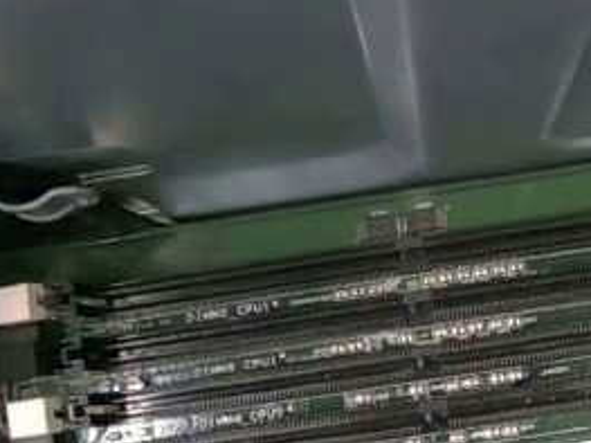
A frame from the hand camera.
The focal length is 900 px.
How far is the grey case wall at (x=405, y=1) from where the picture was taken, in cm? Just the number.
10.2
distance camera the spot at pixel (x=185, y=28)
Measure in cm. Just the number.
10.8
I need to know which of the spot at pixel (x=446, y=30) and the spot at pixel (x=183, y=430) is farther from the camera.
spot at pixel (x=183, y=430)
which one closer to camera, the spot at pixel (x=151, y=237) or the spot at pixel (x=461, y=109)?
spot at pixel (x=461, y=109)
